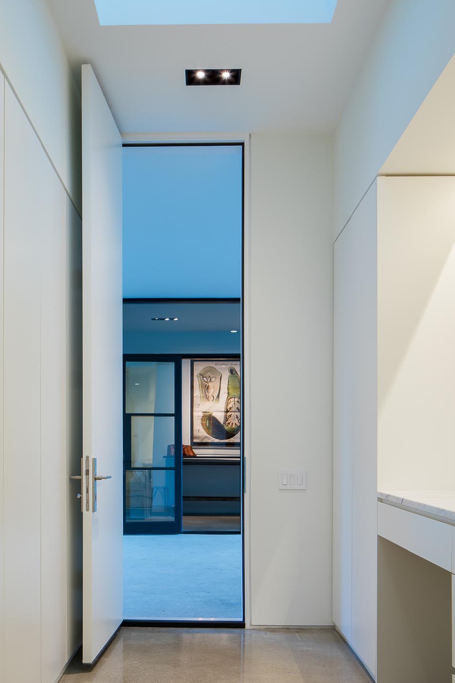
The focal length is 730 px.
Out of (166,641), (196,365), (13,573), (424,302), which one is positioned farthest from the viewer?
(196,365)

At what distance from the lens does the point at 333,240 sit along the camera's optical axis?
3.92 m

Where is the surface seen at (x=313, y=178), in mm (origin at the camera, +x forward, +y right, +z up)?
(3967, 468, 888)

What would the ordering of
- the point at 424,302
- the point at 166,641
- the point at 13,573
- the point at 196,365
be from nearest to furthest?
1. the point at 13,573
2. the point at 424,302
3. the point at 166,641
4. the point at 196,365

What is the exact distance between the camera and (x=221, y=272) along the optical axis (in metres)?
6.61

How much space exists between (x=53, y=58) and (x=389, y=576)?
2396 millimetres

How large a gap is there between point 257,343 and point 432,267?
3.95ft

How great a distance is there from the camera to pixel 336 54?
3.11 m

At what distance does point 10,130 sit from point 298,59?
145 cm

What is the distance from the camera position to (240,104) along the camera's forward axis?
11.8 feet

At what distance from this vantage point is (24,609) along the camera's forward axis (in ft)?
7.59

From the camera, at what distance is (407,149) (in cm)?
263

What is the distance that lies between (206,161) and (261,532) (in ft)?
6.97

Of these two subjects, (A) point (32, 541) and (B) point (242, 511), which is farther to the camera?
(B) point (242, 511)

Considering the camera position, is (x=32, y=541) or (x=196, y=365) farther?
(x=196, y=365)

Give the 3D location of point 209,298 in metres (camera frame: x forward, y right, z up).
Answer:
(7.66, -0.19, 0.46)

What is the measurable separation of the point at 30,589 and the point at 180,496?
532 cm

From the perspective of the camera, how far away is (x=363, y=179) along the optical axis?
318cm

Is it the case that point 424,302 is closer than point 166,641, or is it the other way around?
point 424,302

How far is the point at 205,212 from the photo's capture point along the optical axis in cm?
509

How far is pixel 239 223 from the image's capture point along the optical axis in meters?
5.37

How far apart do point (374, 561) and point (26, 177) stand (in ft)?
6.35

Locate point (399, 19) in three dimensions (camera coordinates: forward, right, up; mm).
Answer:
(2567, 603, 1131)
